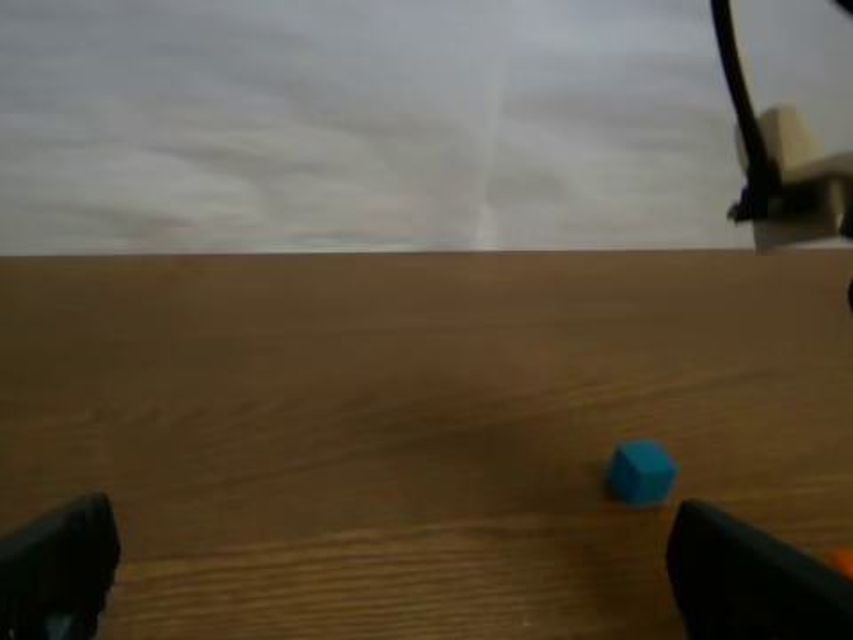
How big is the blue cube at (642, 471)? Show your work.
Actual size ≈ 4.4 cm
Edges: (627, 504), (656, 441)
Size in pixels = √((656 − 627)² + (504 − 441)²) = 69 px
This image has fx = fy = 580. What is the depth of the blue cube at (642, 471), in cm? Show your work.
Depth = focal length × actual size / size in pixels = 580 × 4.4 / 69 = 37.0 cm
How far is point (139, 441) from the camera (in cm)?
36.2
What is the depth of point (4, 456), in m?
0.342
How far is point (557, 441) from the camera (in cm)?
39.6
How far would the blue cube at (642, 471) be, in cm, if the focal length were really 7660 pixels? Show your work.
Depth = focal length × actual size / size in pixels = 7660 × 4.4 / 69 = 488.5 cm
